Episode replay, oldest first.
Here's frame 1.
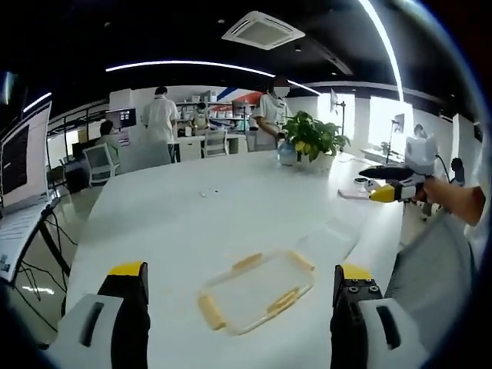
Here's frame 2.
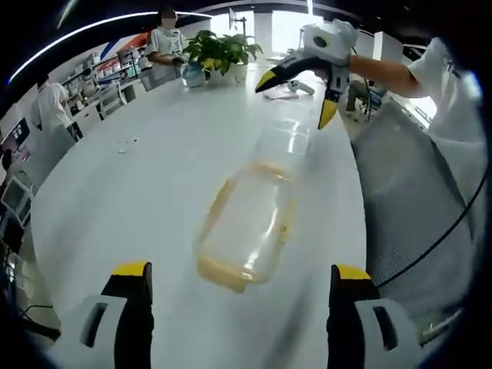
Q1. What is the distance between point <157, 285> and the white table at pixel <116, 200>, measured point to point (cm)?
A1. Roughly 19.6 centimeters in a straight line.

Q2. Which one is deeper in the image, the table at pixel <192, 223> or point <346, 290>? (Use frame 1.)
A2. I'd go with the table at pixel <192, 223>.

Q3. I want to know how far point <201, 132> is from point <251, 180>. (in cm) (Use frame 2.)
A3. They're about 21.2 centimeters apart.

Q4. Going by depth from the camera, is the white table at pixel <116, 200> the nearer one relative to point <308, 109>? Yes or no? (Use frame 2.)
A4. Yes.

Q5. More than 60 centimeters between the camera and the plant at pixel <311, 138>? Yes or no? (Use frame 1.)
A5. Yes.

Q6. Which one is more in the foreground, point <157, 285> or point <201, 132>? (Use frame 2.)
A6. Point <157, 285> sits closer.

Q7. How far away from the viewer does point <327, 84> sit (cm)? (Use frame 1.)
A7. 441.5 centimeters or so.

